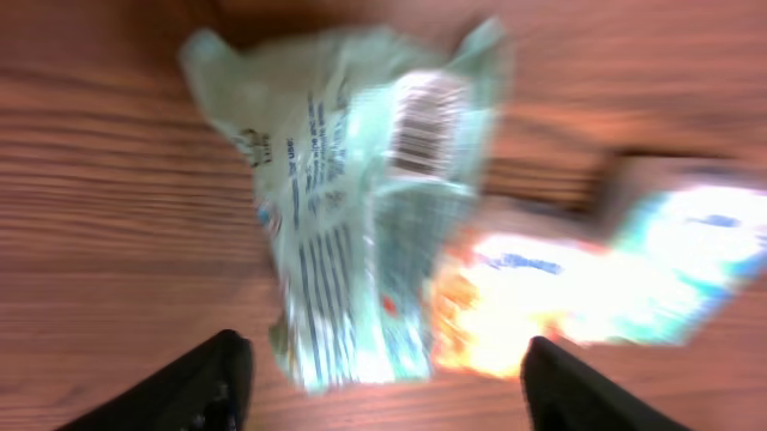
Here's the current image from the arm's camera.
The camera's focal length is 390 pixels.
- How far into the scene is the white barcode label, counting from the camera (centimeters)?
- 8.9 centimeters
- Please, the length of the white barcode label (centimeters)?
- 2.6 centimeters
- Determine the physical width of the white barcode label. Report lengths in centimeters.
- 1.5 centimeters
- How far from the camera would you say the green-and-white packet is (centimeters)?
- 8.9 centimeters
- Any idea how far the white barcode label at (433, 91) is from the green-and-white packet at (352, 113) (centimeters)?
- 1.9 centimeters
